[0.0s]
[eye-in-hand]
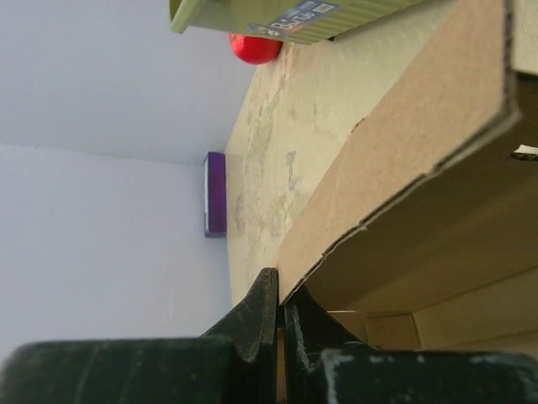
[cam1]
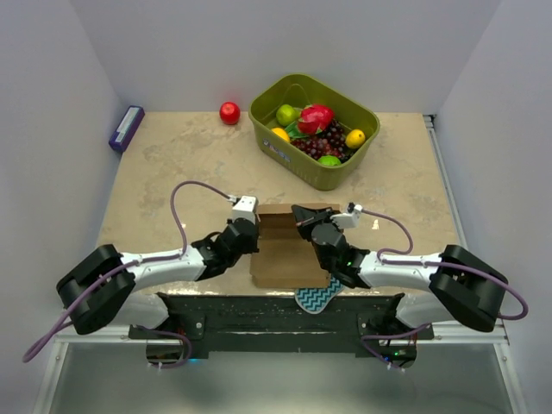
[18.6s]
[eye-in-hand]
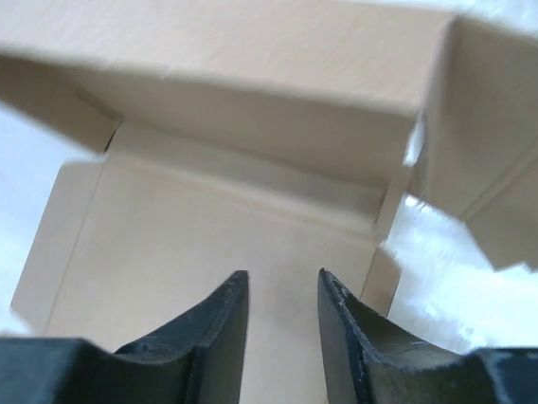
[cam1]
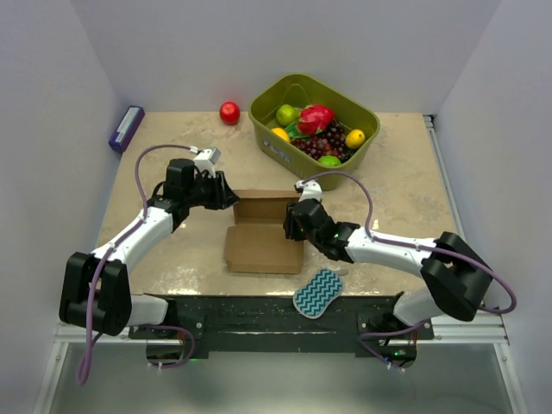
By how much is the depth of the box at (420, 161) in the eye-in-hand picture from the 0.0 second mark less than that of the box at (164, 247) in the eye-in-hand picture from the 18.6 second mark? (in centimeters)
18.4 centimetres
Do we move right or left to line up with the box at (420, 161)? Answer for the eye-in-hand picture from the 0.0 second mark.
Right
